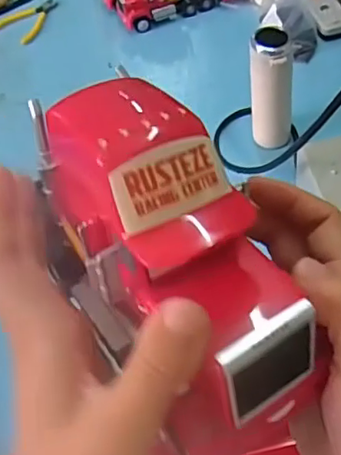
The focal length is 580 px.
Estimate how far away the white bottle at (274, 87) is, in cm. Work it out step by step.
Opposite edges: (270, 26), (270, 149)
Actual span ≈ 19.4 cm
Span in pixels = 149 - 26 = 123 px
Depth = focal length · actual span / span in pixels = 580 · 19.4 / 123 = 91.5 cm
